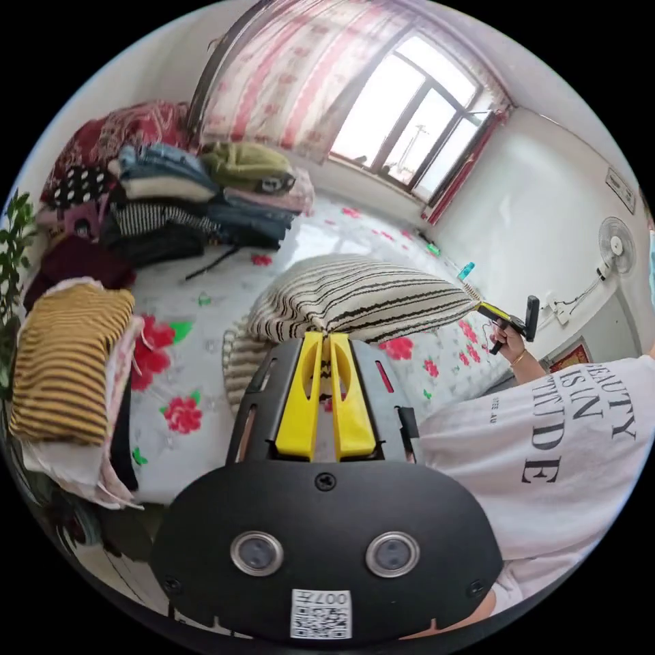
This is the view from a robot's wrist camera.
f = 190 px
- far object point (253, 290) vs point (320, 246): Point (320, 246).
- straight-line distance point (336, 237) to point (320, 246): 0.248 m.
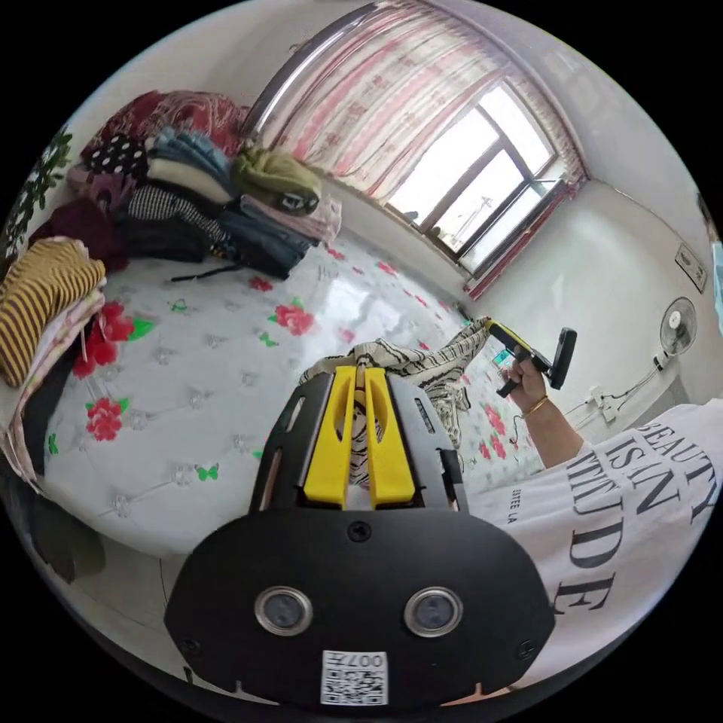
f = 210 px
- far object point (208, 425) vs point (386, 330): Point (386, 330).
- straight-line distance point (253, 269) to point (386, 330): 0.646 m.
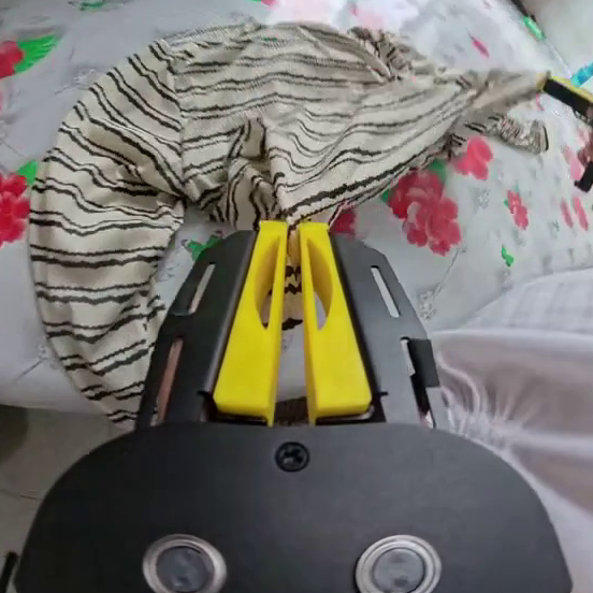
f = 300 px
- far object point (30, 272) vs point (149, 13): Point (149, 13).
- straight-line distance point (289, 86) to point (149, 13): 0.260 m.
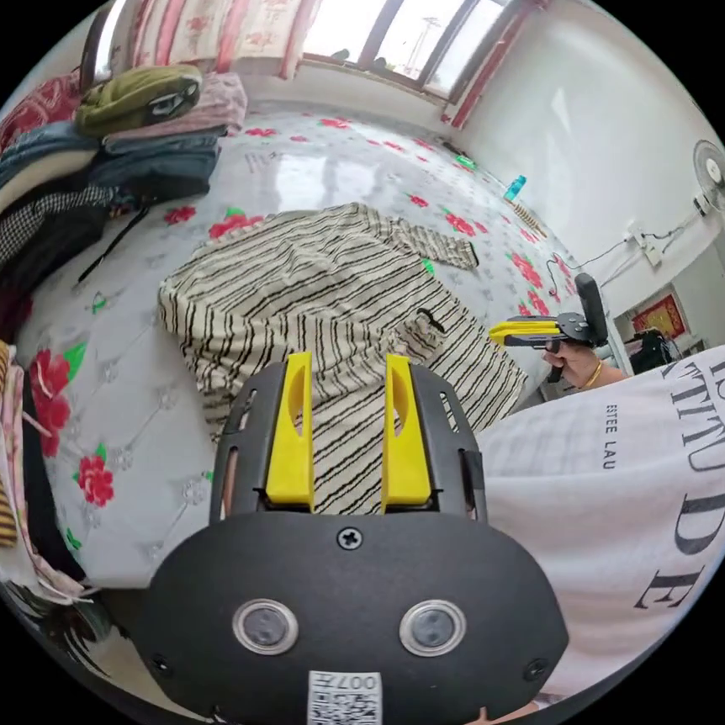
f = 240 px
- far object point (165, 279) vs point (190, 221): Point (190, 221).
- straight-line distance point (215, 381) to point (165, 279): 0.259 m.
